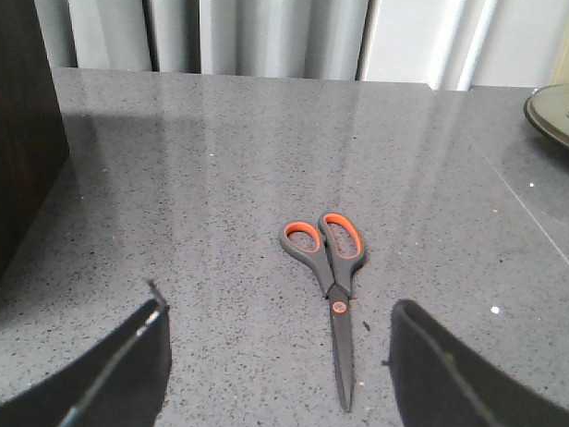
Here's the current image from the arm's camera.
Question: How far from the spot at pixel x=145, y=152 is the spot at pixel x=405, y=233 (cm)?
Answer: About 30.7 centimeters

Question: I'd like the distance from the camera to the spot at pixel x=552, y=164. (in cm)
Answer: About 57.0 centimeters

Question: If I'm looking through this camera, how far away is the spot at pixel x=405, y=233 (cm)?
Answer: About 44.6 centimeters

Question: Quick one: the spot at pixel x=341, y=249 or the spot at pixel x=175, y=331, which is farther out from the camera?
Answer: The spot at pixel x=341, y=249

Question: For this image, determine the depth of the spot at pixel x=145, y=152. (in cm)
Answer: About 52.8 centimeters

